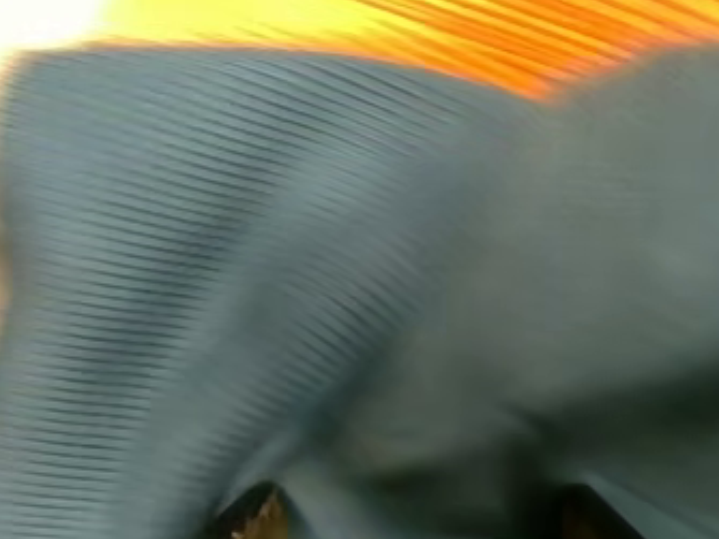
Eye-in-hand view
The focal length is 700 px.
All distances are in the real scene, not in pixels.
Query: The spot at (x=535, y=443) and the spot at (x=490, y=142): distance?
Result: Somewhere around 5 centimeters.
Query: What's the z-distance of the spot at (x=496, y=454) from the camera?
Result: Roughly 11 centimeters.
Query: Find the distance between the spot at (x=707, y=151) and the spot at (x=496, y=454).
Result: Best guess: 6 centimeters.
Query: How far into the scene is the spot at (x=490, y=142), counting from the camera?
Result: Its depth is about 11 centimeters.
Query: How much distance lies between the spot at (x=571, y=290) and the spot at (x=24, y=252), point to point?
Result: Estimated: 8 centimeters.
Query: Tell me the distance from the camera to the spot at (x=24, y=252).
Result: The spot at (x=24, y=252) sits about 9 centimeters away.
Query: I want to know how far the spot at (x=571, y=290) is from the camera.
Result: Roughly 11 centimeters from the viewpoint.
Query: How far into the scene is the spot at (x=707, y=151), counting from the camera?
Result: Looks like 11 centimeters.
